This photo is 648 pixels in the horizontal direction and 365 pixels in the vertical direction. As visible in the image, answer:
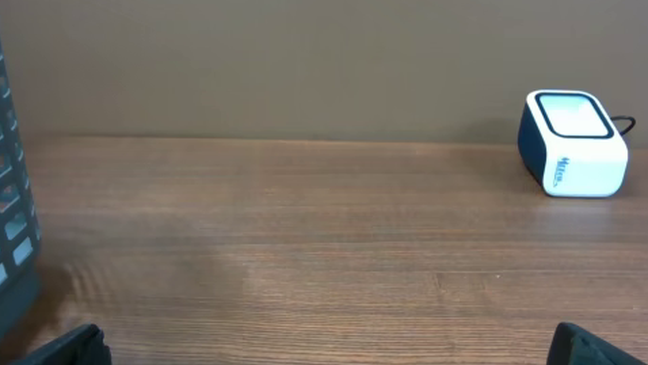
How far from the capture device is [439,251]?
1.324 ft

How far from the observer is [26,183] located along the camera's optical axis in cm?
32.2

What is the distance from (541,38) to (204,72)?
44.4 cm

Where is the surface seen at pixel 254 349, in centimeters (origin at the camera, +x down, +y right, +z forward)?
(11.7, -4.9, 30.7)

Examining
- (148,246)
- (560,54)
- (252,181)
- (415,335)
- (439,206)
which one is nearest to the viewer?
(415,335)

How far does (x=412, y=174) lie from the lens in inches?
21.11

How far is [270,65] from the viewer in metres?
0.593

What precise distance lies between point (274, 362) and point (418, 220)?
0.714 ft

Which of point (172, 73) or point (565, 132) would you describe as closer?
point (565, 132)

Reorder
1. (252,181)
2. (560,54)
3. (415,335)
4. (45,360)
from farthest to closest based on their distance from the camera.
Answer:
(560,54)
(252,181)
(415,335)
(45,360)

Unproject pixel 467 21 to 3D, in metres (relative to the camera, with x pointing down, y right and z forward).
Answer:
(-0.203, 0.180, 0.554)

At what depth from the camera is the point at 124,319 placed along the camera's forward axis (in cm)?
33.0

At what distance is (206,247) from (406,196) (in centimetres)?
22.1

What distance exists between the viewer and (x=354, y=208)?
47.0 cm

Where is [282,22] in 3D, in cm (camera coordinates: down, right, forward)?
(-20.3, -5.2, 56.5)

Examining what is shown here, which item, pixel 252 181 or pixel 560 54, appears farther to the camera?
pixel 560 54

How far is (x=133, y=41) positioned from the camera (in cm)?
58.4

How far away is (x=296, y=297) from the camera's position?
13.85 inches

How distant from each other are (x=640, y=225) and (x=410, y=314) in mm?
283

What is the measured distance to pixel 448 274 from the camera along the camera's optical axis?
375 mm

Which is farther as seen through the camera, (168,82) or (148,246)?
(168,82)

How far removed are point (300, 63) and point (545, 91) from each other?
1.019 ft

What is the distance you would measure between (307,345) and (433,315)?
10.0 centimetres
